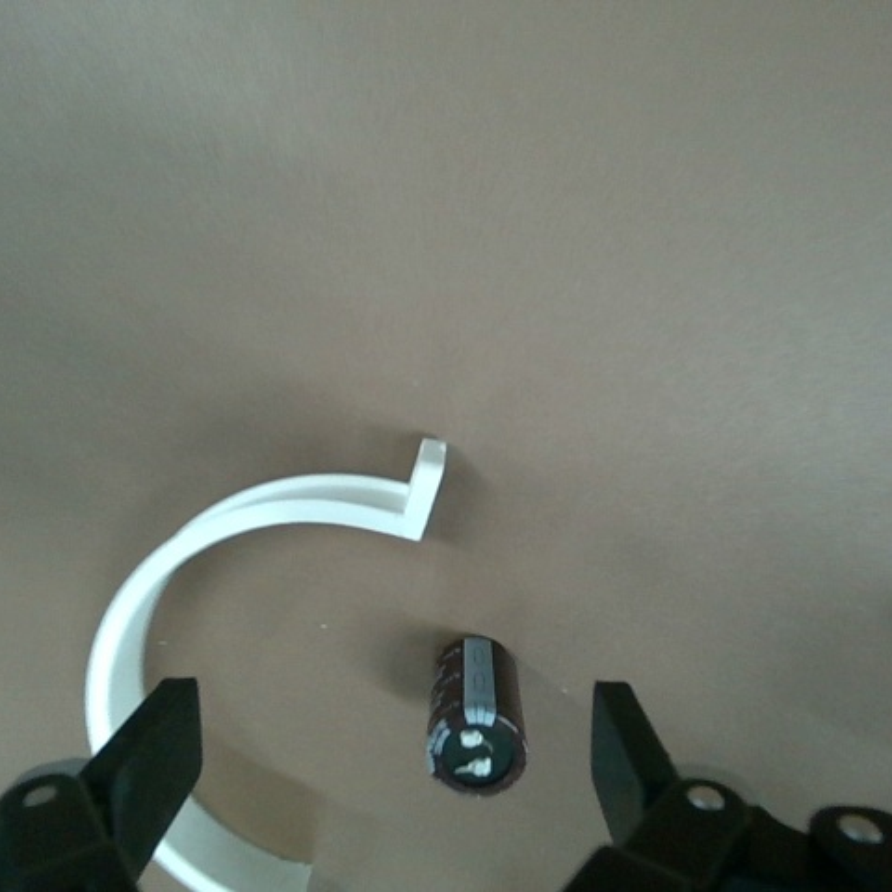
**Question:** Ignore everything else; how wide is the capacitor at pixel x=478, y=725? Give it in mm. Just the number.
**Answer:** 26

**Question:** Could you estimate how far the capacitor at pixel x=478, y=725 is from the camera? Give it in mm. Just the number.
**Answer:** 200

